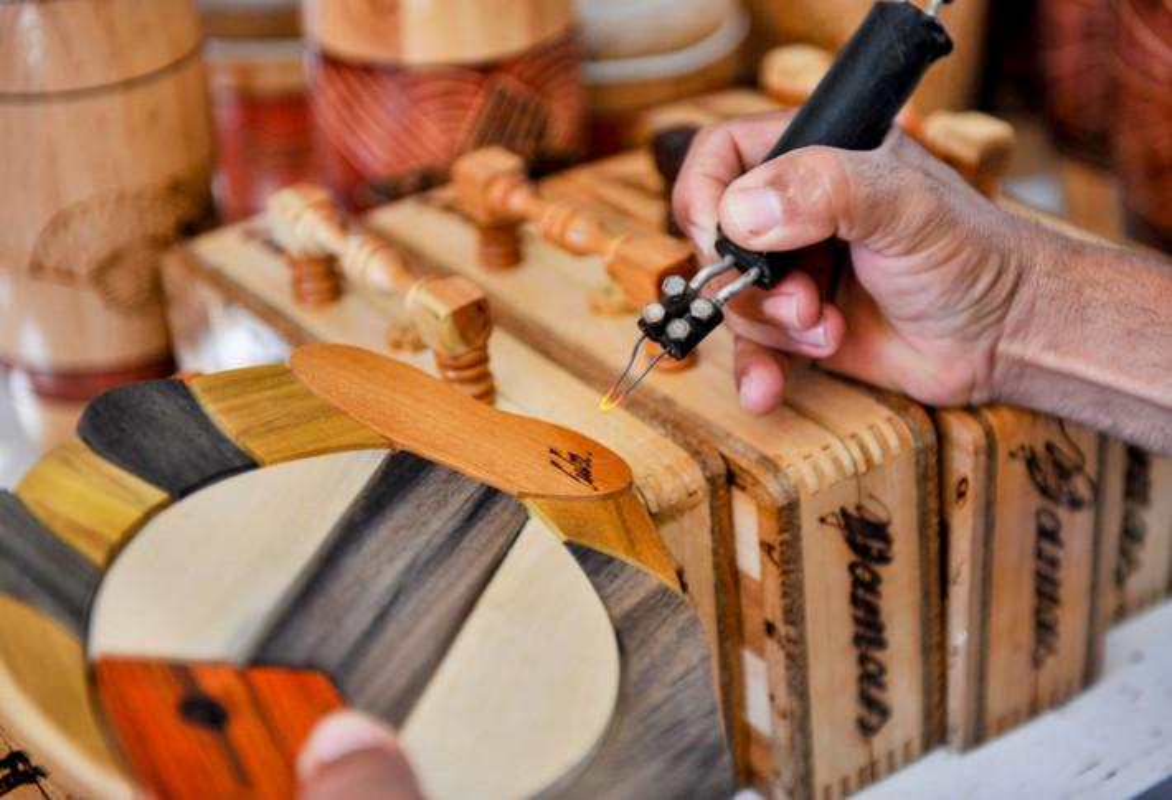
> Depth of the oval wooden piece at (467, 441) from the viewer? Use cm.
64.4 cm
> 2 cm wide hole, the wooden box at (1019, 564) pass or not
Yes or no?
no
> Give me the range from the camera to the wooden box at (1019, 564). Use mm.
712 mm
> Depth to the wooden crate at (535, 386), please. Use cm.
72.0 cm
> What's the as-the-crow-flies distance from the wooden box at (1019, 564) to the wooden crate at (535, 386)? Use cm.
17.3 cm
